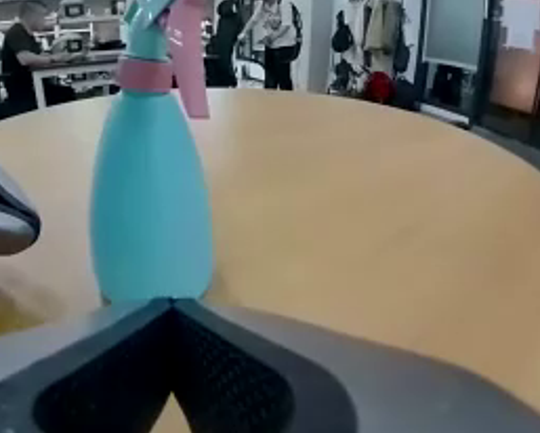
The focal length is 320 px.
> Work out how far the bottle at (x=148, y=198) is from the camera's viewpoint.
Approx. 0.163 m.
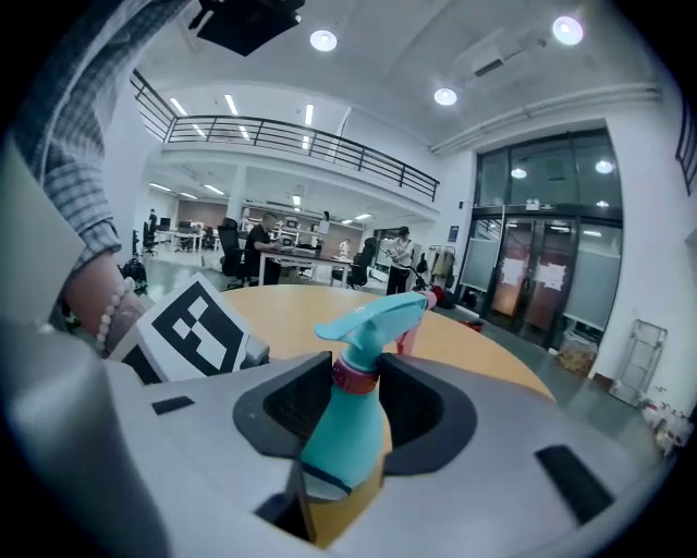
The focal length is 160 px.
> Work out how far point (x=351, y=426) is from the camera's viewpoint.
Approx. 0.097 m.
